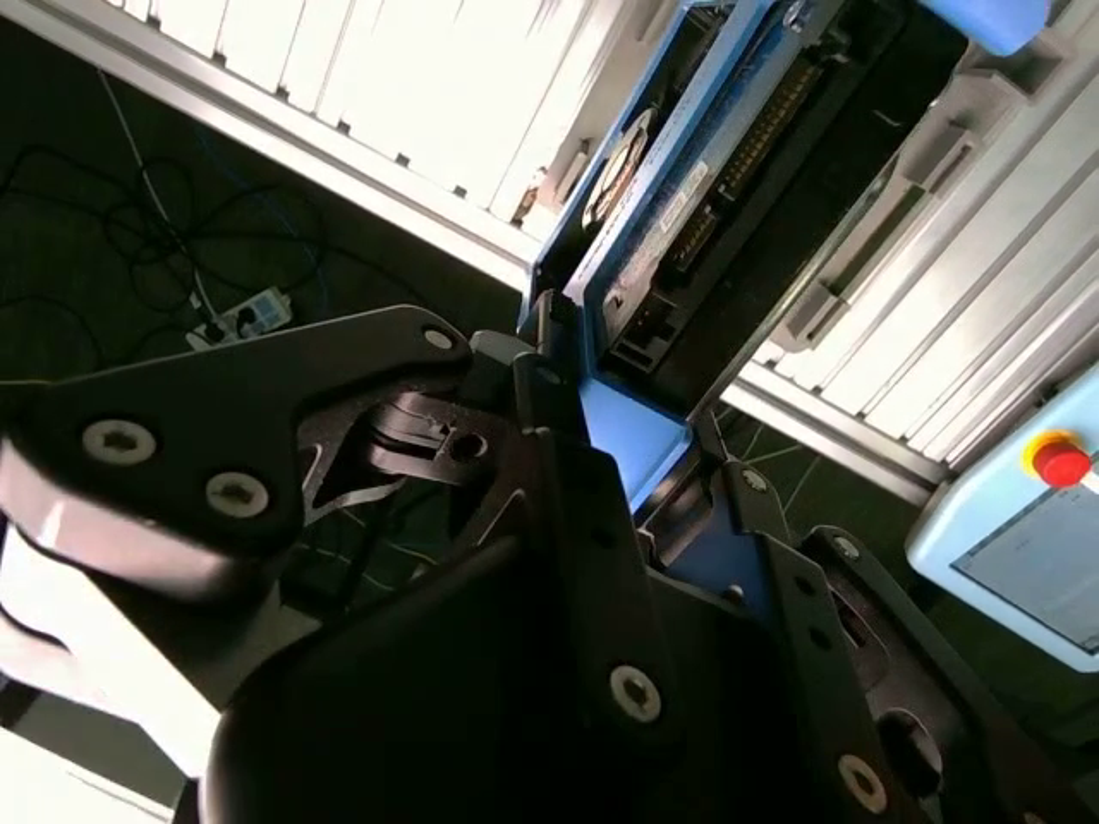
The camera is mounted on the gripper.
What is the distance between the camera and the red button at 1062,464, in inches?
17.0 in.
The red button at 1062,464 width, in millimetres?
30 mm.
